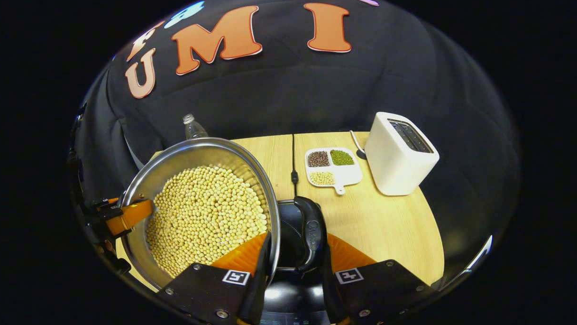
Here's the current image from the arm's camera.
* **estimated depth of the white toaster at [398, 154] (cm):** 25.3
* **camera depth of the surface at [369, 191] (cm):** 35.7
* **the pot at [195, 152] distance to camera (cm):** 20.3
